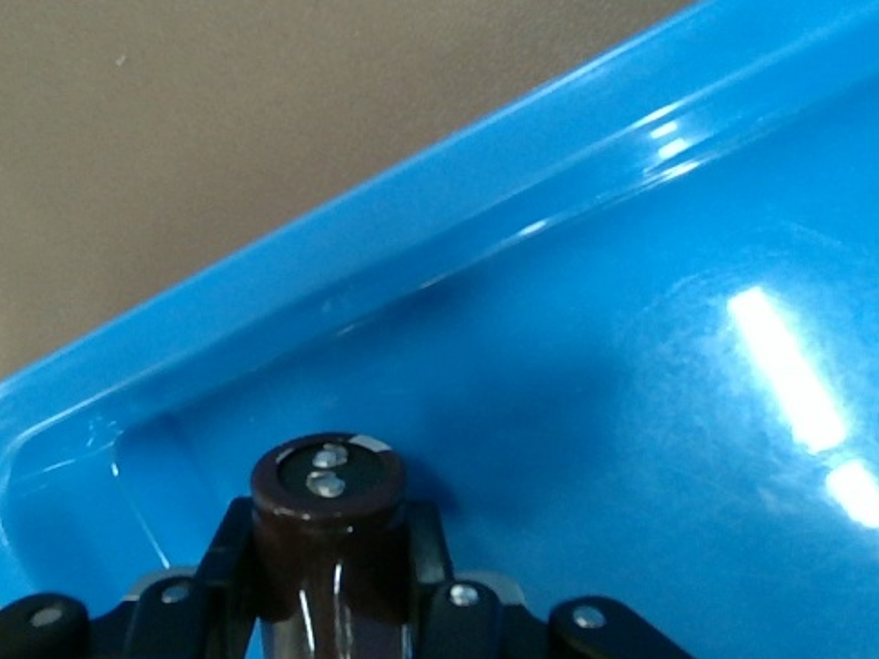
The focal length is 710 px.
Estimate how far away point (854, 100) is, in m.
0.125
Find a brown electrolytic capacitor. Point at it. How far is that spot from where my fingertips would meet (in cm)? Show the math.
Where the fingertips would meet: at (334, 564), depth ≈ 16.4 cm
Brown electrolytic capacitor: at (329, 489), depth ≈ 13.4 cm
Ahead = object depth - fingertip depth = 13.4 - 16.4 = -3.0 cm
Right of the fingertips ≈ 0.1 cm
Down from the fingertips ≈ -2.6 cm
Straight-line distance = √(ahead² + right² + down²) = √((-3.0)² + 0.1² + (-2.6)²) = 4.0 cm
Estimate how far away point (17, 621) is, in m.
0.107
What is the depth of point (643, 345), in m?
0.144
